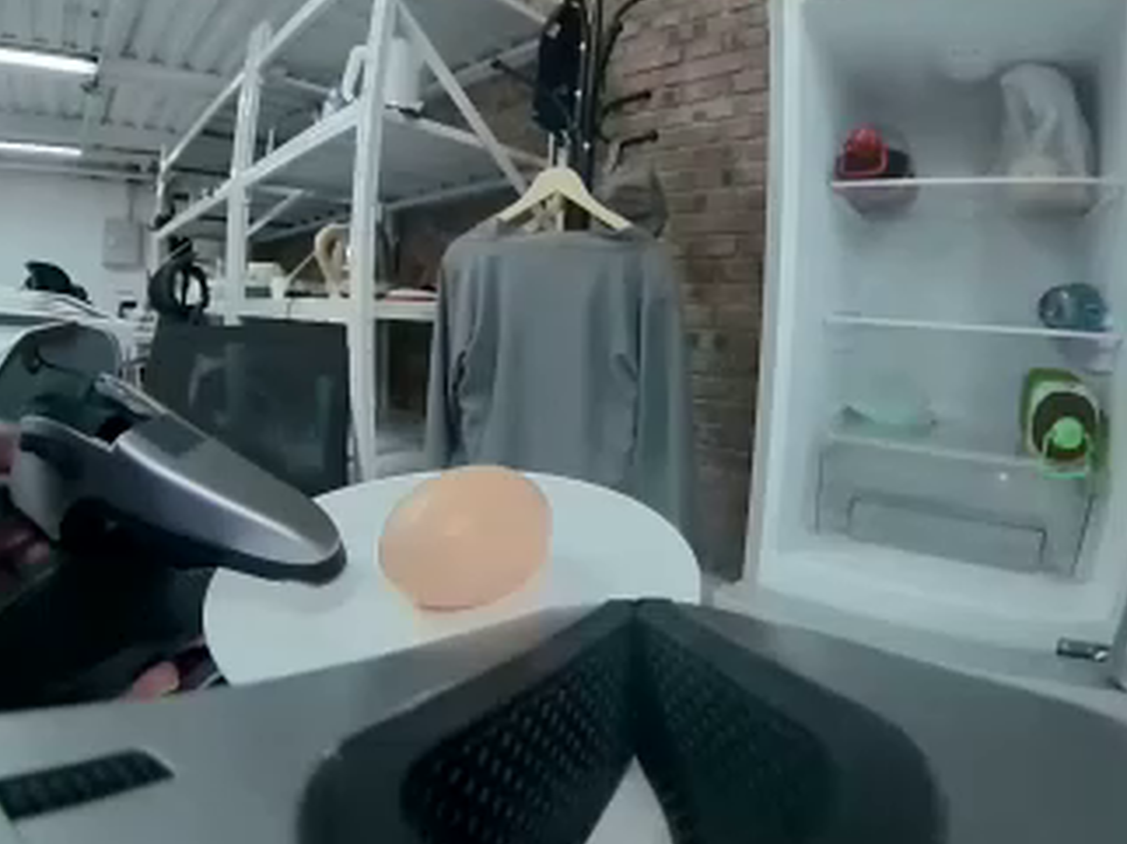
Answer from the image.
Question: How about the egg at (470, 537), does it exceed 1 inch across?
Answer: Yes

Question: How far would I have to move to get from the grey garment at (554, 369) to the egg at (470, 537) in a straight line?
Answer: 31 inches

Question: Give me the depth of the egg at (470, 537).
Answer: 6 inches

